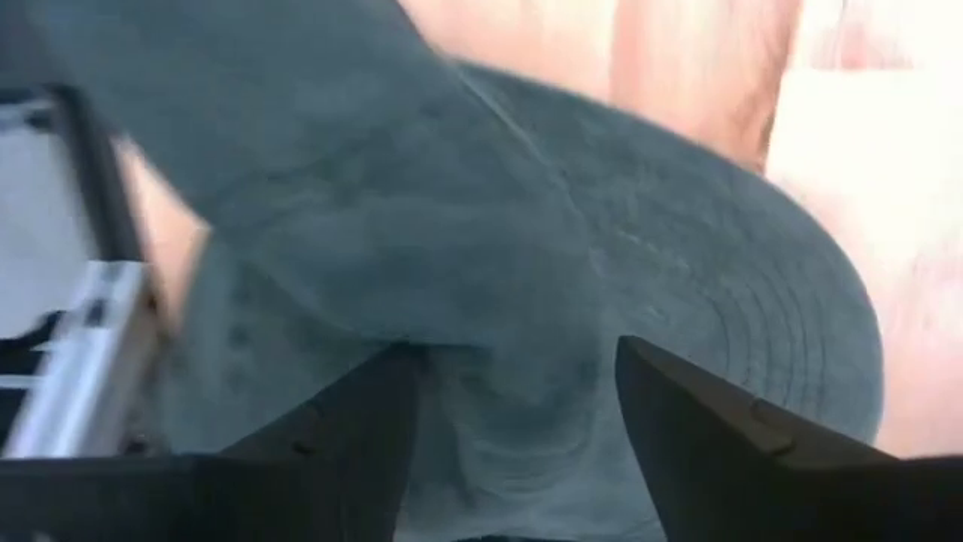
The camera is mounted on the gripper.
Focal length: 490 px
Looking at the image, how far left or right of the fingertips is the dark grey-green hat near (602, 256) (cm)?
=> 2.5cm right
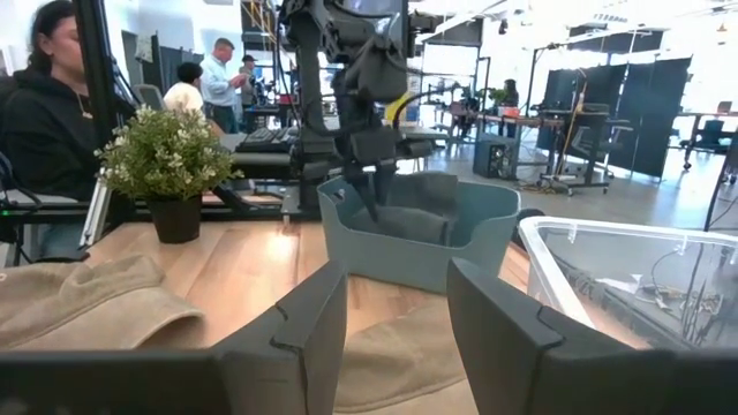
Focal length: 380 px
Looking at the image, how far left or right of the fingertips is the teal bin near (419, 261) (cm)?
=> 5.7cm right
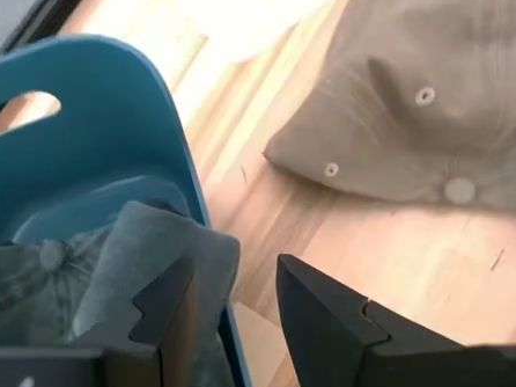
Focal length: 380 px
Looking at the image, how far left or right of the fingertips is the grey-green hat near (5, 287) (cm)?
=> 11.3cm left
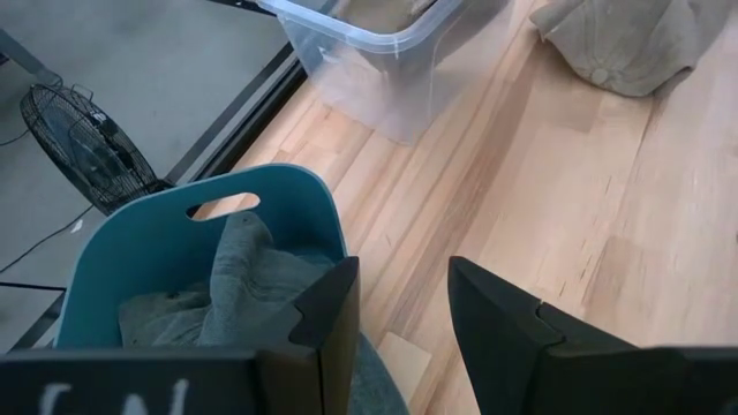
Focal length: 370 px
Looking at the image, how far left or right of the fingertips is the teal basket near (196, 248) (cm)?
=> 16.1cm left
